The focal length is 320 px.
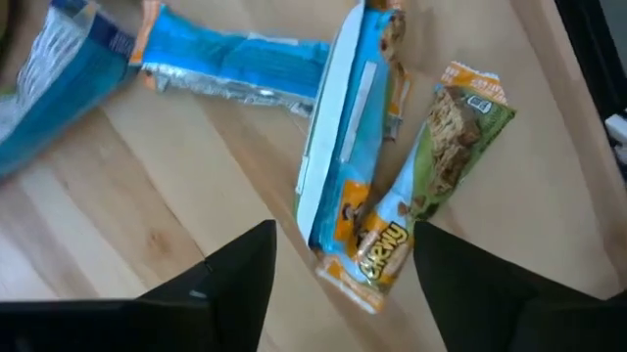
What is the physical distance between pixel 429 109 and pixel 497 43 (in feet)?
0.163

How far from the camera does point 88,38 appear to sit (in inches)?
5.25

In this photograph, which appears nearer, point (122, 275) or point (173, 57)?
point (173, 57)

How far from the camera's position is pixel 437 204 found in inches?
6.56

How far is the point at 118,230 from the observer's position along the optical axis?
0.177m

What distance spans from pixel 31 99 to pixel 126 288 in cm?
11.2

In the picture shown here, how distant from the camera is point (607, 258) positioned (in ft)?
0.667

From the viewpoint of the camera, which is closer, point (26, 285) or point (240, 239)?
point (240, 239)

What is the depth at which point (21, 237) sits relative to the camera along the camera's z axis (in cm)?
17.4

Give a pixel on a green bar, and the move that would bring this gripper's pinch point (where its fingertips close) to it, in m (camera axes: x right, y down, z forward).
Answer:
[456, 147], offset (0.059, -0.035, 0.046)

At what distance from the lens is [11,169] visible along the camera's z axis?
157 mm

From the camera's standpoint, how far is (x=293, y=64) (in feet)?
0.501

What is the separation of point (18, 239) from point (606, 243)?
0.353 m

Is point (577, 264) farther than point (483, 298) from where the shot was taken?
Yes

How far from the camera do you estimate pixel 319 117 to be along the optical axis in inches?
5.77

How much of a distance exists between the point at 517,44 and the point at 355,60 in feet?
0.326

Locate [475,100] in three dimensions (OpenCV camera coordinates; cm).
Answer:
(7.9, -3.9, 15.5)

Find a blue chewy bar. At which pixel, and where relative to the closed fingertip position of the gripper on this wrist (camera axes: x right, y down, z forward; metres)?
[349, 196], offset (0.006, -0.011, 0.045)

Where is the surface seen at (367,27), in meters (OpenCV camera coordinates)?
(0.022, -0.065, 0.135)
